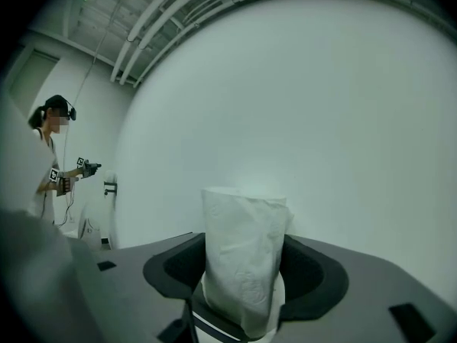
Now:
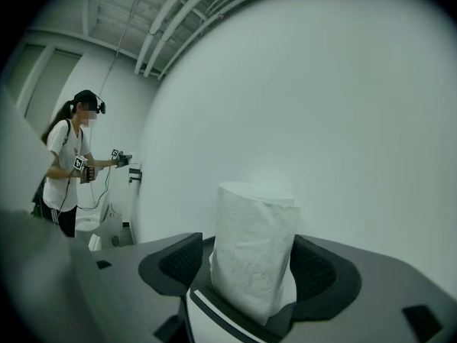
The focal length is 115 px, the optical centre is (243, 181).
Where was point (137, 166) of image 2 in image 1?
[112, 178]
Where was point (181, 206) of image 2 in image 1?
[154, 213]
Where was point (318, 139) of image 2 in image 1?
[264, 140]
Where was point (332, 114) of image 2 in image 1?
[278, 117]
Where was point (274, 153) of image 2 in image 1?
[228, 156]
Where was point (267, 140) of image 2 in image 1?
[222, 145]
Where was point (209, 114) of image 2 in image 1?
[177, 123]
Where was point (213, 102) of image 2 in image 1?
[181, 112]
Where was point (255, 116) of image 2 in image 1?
[214, 124]
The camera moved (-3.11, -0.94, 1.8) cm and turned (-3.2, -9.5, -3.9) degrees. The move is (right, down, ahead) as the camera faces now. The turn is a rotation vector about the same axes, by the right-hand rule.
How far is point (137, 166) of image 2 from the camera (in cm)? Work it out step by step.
Same point in image 1: (112, 178)
Lens distortion: too large to triangulate
Depth ≈ 81.7 cm
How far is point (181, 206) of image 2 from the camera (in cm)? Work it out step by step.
Same point in image 1: (154, 213)
Lens distortion: too large to triangulate
Depth ≈ 26.2 cm
